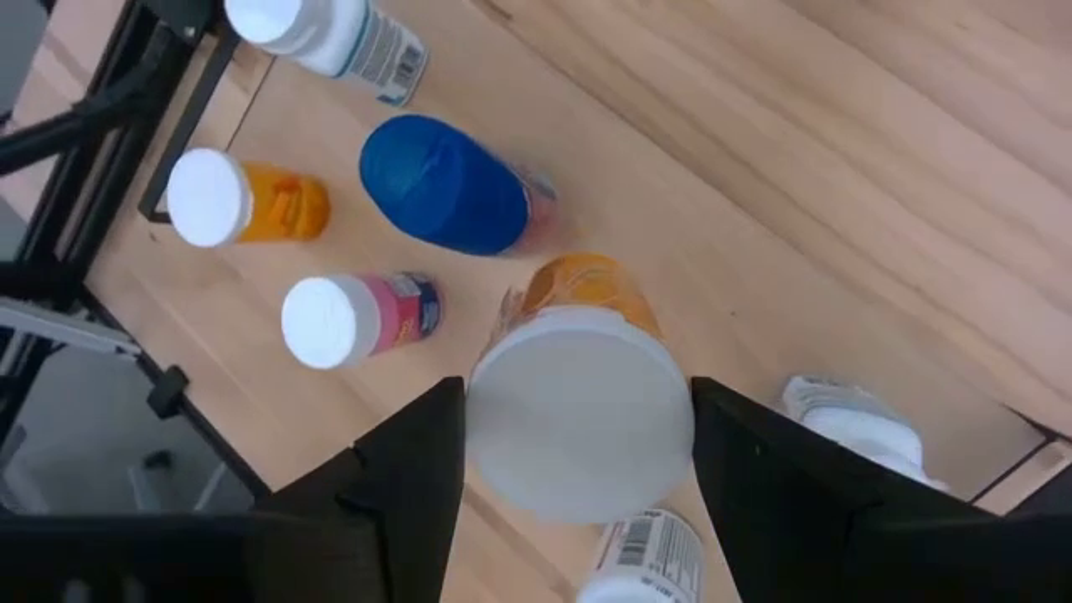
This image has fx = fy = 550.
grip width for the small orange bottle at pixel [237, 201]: 3.6 cm
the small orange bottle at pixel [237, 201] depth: 24.4 cm
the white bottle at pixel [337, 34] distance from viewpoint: 22.4 cm
